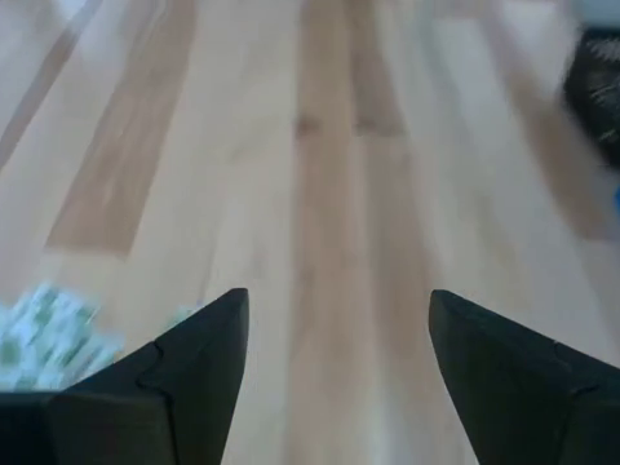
I need the actual distance from the spot at pixel (x=373, y=52) to the spot at pixel (x=26, y=326), not the on-screen one. No need to be exact. Spell it out.
Thirteen inches.
Which of these is closer to the viewer: the spot at pixel (x=83, y=342) or the spot at pixel (x=461, y=180)?
The spot at pixel (x=83, y=342).
Could you tell me how far apart the spot at pixel (x=83, y=342) and the spot at pixel (x=105, y=178) really are? No need to be exact. Spell it out.
Four inches.
